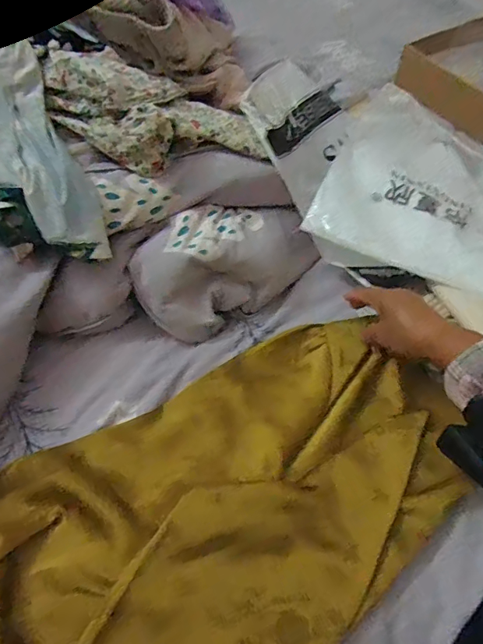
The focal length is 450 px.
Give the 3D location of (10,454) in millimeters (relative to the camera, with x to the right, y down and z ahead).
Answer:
(-256, 147, 502)

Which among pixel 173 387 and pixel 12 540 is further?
pixel 173 387

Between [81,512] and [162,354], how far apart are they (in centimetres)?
20.3

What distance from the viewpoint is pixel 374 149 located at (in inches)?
26.78

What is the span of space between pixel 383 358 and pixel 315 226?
0.622ft

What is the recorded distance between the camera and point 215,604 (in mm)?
410

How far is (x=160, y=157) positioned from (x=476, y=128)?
2.388 feet

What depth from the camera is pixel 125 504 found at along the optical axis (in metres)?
0.459

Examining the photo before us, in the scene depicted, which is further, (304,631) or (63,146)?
(63,146)

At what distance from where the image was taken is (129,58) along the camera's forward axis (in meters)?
0.587

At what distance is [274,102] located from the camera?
1.963ft

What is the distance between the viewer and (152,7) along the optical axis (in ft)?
1.864

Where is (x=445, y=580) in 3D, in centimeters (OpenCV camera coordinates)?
(20.6, 26.1, 45.7)

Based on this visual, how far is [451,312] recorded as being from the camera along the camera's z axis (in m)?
0.550

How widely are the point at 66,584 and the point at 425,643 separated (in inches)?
13.75

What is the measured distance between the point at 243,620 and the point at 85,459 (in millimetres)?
223

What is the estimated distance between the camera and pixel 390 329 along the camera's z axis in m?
0.487

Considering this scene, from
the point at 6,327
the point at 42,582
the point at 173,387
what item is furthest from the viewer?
the point at 173,387

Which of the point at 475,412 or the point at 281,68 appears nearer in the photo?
the point at 475,412

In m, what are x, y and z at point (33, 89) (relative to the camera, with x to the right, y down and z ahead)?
(-0.235, -0.262, 0.510)

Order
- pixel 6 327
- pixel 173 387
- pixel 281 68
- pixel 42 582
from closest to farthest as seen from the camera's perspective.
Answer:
pixel 42 582, pixel 6 327, pixel 173 387, pixel 281 68

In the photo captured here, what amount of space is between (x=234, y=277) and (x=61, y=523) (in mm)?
328

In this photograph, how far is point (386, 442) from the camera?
1.644 ft
